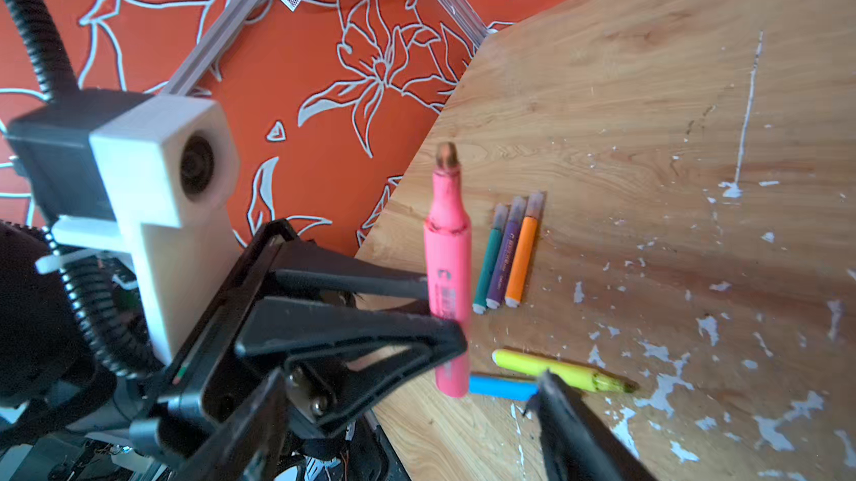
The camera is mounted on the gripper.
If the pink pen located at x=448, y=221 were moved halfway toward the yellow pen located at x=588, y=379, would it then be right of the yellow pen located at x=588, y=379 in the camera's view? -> no
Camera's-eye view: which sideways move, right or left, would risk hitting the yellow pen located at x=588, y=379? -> right
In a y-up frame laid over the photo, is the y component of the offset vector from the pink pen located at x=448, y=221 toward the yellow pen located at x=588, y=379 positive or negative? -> negative
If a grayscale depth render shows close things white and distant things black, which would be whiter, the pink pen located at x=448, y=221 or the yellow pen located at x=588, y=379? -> the pink pen
